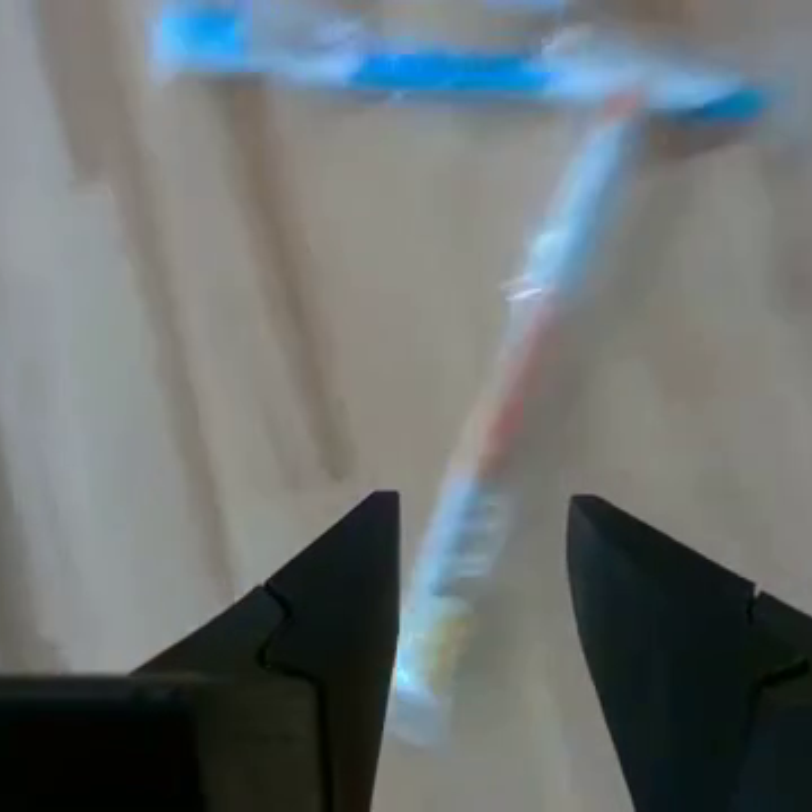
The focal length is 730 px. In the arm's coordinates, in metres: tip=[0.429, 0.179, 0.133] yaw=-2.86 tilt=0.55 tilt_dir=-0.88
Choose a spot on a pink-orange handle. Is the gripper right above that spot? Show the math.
Pink-orange handle: pixel (517, 362)
Going straight down, the gripper lands at: (543, 530)
Error right in the picture ≈ -0.005 m
Error up in the picture ≈ 0.049 m
Picture right, in the arm's axes = (cos(yaw), sin(yaw)) = (cos(-2.86), sin(-2.86)) = (-0.961, -0.278)
Picture up, in the arm's axes = (-sin(yaw), cos(yaw)) = (0.278, -0.961)
Move = error right × picture right + error up × picture up = -0.005 × (-0.961, -0.278) + 0.049 × (0.278, -0.961) = (0.018, -0.046) m
New position = tip + move = (0.429, 0.179) + (0.018, -0.046) = (0.447, 0.133) m
Length of the move = √(0.018² + (-0.046)²) = 0.049 m
Lined up (within 0.02 m)? 0.049 ≥ 0.02, so no
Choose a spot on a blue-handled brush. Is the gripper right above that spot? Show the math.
Blue-handled brush: pixel (438, 68)
Going straight down, the gripper lands at: (543, 530)
Error right in the picture ≈ -0.025 m
Error up in the picture ≈ 0.136 m
Picture right, in the arm's axes = (cos(yaw), sin(yaw)) = (cos(-2.86), sin(-2.86)) = (-0.961, -0.278)
Picture up, in the arm's axes = (-sin(yaw), cos(yaw)) = (0.278, -0.961)
Move = error right × picture right + error up × picture up = -0.025 × (-0.961, -0.278) + 0.136 × (0.278, -0.961) = (0.062, -0.124) m
New position = tip + move = (0.429, 0.179) + (0.062, -0.124) = (0.491, 0.055) m
Length of the move = √(0.062² + (-0.124)²) = 0.139 m
Lined up (within 0.02 m)? 0.139 ≥ 0.02, so no
